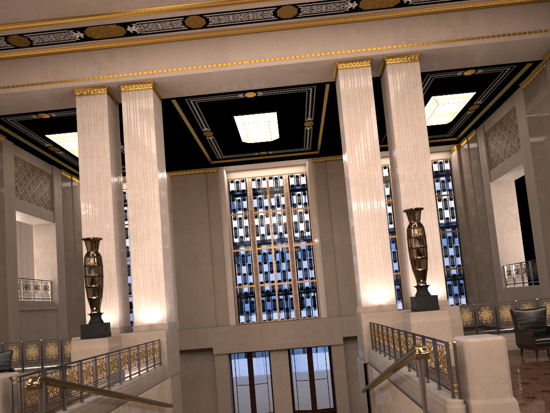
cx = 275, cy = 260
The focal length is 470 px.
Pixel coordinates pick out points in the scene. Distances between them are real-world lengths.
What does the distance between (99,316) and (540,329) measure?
26.2 feet

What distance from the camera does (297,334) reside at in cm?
1604

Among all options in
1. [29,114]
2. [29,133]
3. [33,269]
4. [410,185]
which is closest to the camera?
[410,185]

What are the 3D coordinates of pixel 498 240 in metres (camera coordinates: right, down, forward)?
(6.80, -0.62, 14.42)

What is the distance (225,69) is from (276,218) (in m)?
7.79

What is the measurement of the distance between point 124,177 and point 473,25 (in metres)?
12.2

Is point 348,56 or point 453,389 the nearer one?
point 453,389

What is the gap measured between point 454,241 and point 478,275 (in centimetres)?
164

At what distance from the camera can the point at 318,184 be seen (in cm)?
1683

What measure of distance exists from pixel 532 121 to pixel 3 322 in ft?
46.6

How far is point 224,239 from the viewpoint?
16.9 meters

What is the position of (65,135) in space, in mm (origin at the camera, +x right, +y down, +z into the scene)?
(-5796, -3477, 13110)

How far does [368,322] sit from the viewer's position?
30.9 feet

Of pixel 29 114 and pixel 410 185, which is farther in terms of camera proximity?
pixel 29 114

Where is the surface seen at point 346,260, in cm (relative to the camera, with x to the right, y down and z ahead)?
(250, -3, 1651)

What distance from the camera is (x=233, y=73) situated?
10.3 m

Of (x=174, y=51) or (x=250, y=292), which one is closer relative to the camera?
(x=174, y=51)

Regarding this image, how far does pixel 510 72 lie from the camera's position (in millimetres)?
11751

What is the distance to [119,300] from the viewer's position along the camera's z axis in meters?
10.1

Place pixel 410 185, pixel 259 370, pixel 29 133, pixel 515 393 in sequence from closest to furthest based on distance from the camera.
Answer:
pixel 515 393 → pixel 410 185 → pixel 29 133 → pixel 259 370

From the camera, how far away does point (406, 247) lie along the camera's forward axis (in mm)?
9787

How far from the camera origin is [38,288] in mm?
14256

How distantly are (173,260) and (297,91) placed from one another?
7837 millimetres
